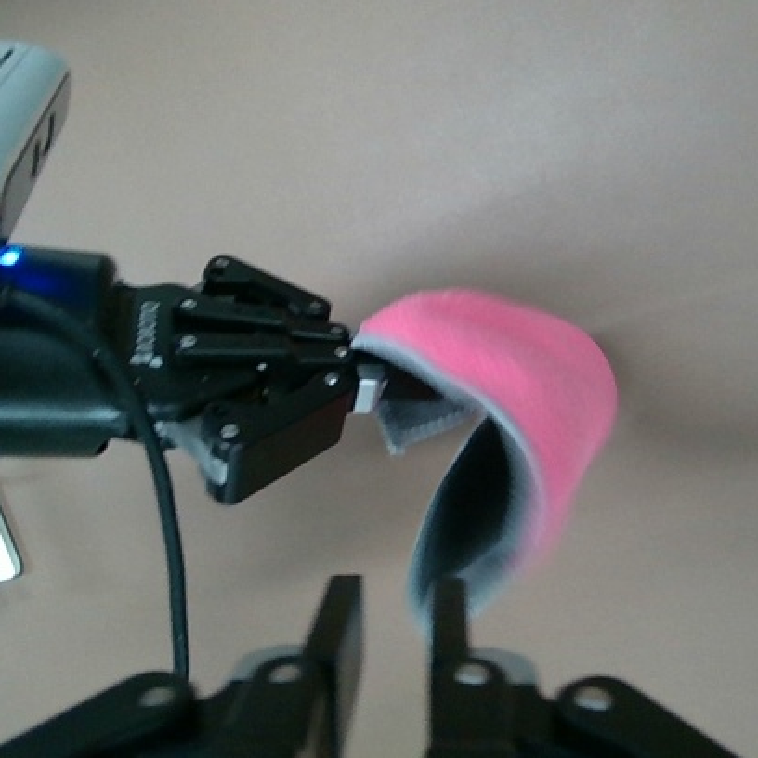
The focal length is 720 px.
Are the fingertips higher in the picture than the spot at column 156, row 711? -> Yes
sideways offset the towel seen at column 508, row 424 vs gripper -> Right by 1.5 in
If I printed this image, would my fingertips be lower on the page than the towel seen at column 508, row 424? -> Yes
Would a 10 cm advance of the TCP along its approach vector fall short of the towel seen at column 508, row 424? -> Yes
